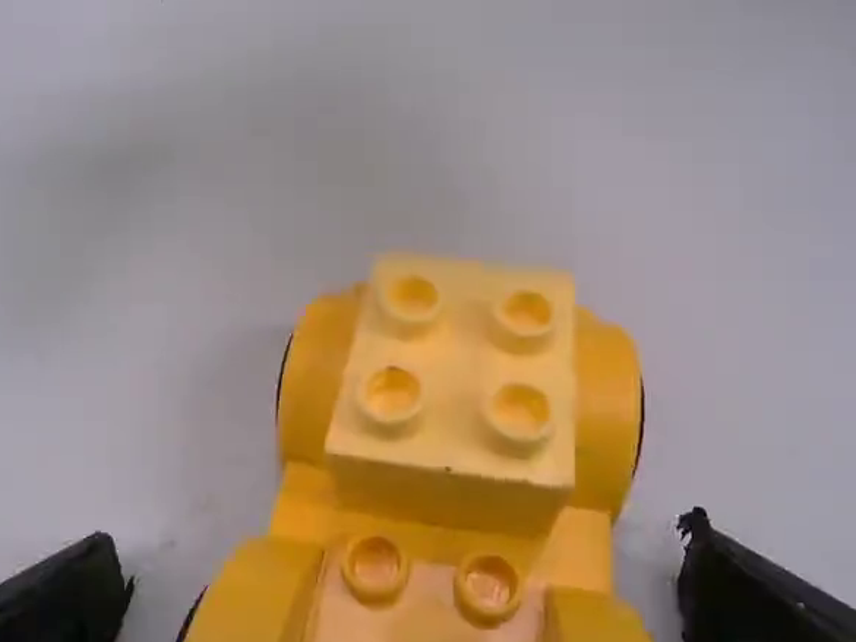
> lateral delta fingertips to the yellow car at (249, 620)
In cm, please. Return JSON. Positive means left.
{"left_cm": 1.9}
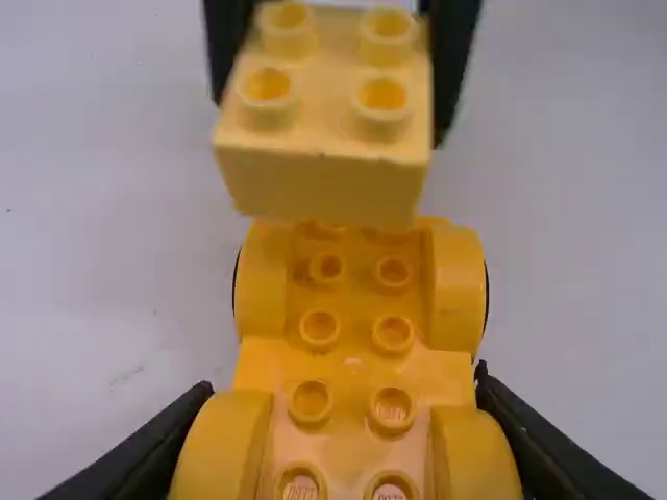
> lateral delta fingertips to the paler yellow block at (324, 172)
In cm, please. Return JSON. Positive means left.
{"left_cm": 0.3}
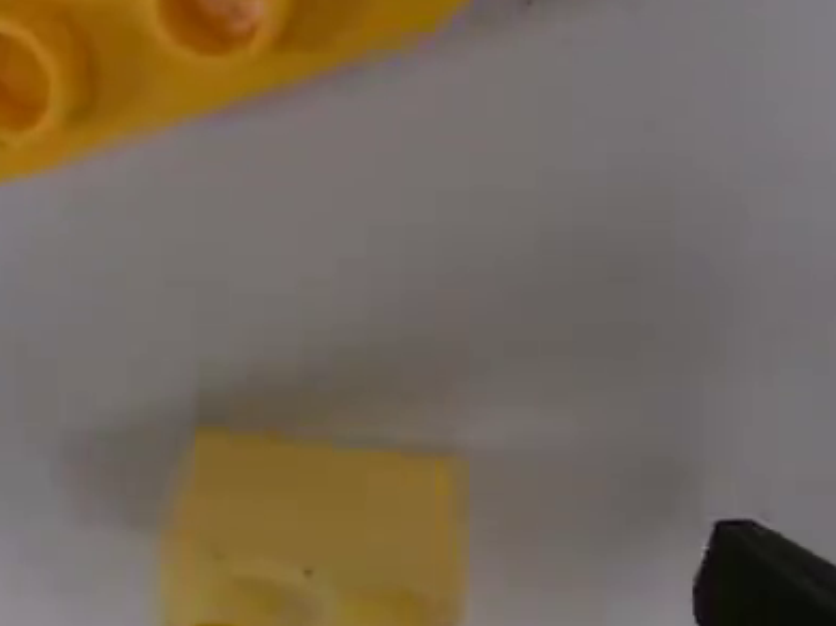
> lateral delta fingertips to the block
In cm, please. Return JSON. Use signs: + is left.
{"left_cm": -0.1}
